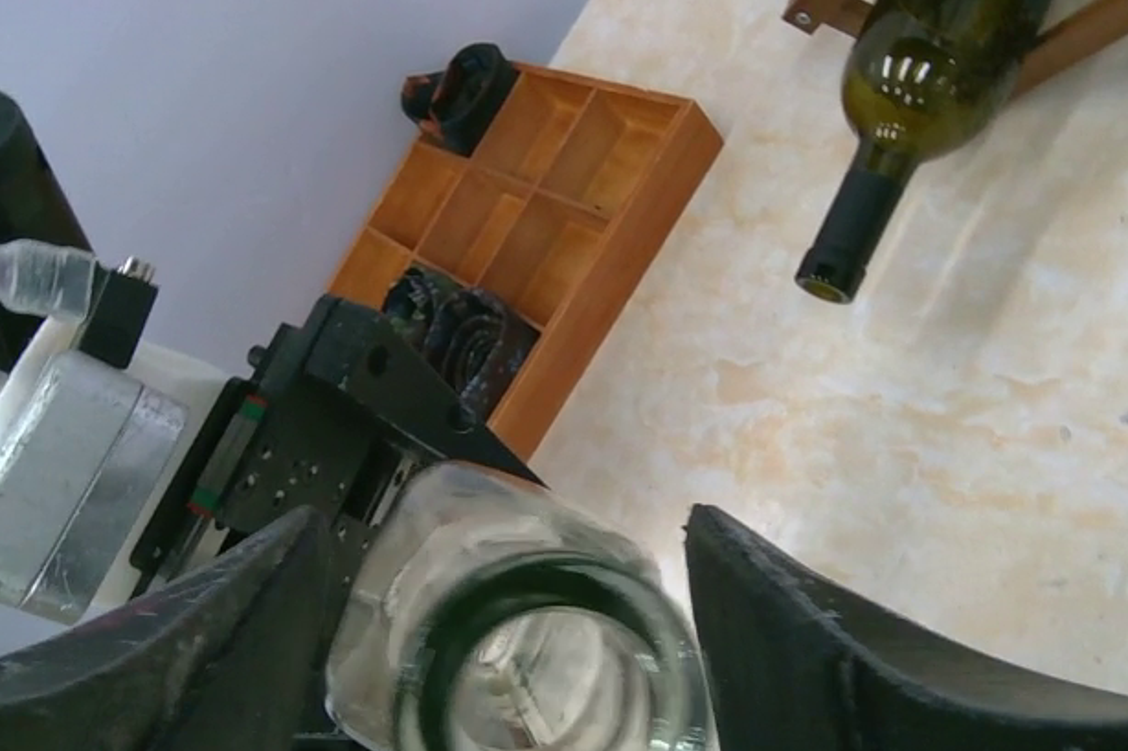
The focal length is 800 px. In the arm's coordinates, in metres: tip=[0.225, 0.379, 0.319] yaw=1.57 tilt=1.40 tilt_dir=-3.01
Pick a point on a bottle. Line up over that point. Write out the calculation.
Bottle: pixel (948, 35)
Spot straight below the gripper: (902, 703)
Gap right in the picture ~ 0.102 m
Gap up in the picture ~ 0.259 m
Picture right, in the arm's axes = (cos(yaw), sin(yaw)) = (cos(1.57), sin(1.57)) = (0.001, 1.000)
Picture up, in the arm's axes = (-sin(yaw), cos(yaw)) = (-1.000, 0.001)
Move = gap right * picture right + gap up * picture up = 0.102 * (0.001, 1.000) + 0.259 * (-1.000, 0.001) = (-0.259, 0.102) m
Goal = tip + move = (0.225, 0.379) + (-0.259, 0.102) = (-0.034, 0.481) m
Length of the move = sqrt((-0.259)**2 + 0.102**2) = 0.278 m
Lined up to begin with (within 0.02 m)? 0.278 >= 0.02, so no
